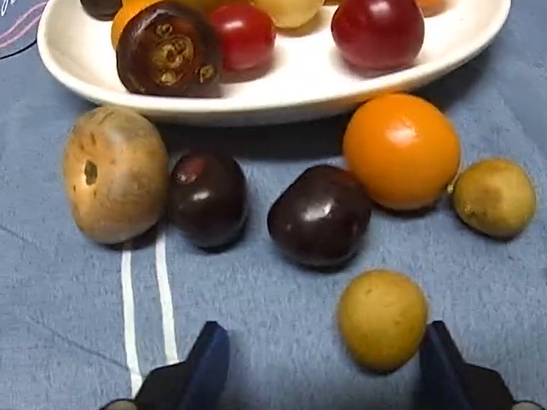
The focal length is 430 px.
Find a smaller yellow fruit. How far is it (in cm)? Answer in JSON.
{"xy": [382, 320], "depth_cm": 10.8}
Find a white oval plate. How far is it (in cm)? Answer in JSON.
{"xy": [470, 7], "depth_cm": 20.1}
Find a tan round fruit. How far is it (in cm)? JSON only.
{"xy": [114, 174], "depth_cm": 12.2}
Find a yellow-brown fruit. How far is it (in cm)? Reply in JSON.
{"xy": [494, 196], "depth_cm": 12.8}
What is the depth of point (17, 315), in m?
0.126
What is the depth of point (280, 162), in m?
0.160
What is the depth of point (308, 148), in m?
0.164
